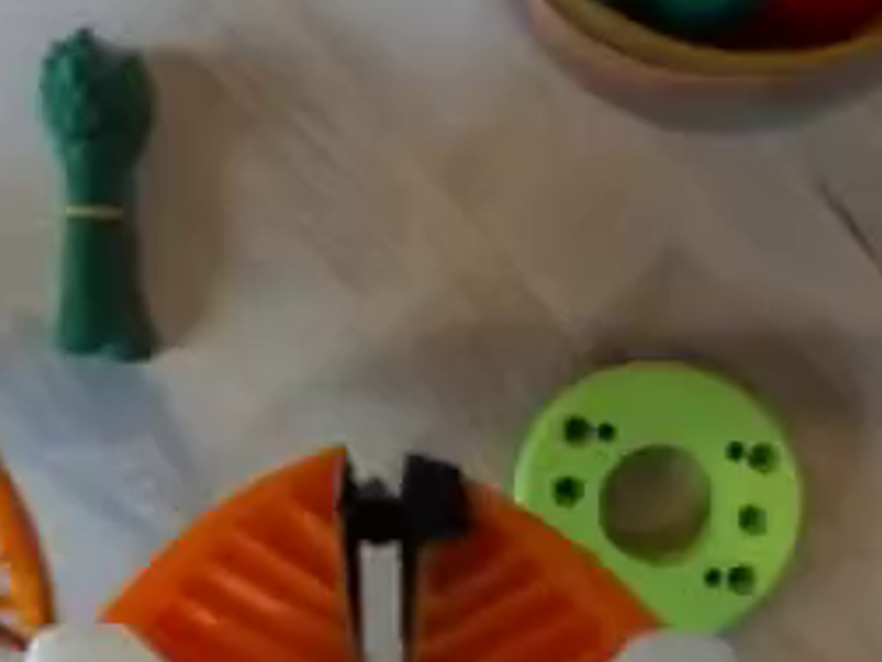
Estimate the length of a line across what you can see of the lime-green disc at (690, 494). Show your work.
Real size ≈ 8.9 cm
Edge pixels: (567, 393), (783, 571)
Size in the image = √((783 − 567)² + (571 − 393)²) = 280 px
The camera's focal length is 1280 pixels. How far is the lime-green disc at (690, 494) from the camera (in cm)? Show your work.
Distance = focal length × real size ÷ size in the image = 1280 × 8.9 ÷ 280 = 40.7 cm
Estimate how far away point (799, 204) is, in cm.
42.5
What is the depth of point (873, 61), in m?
0.422
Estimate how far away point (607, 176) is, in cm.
42.7
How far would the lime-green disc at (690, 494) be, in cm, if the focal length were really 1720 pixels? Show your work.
Distance = focal length × real size ÷ size in the image = 1720 × 8.9 ÷ 280 = 54.7 cm
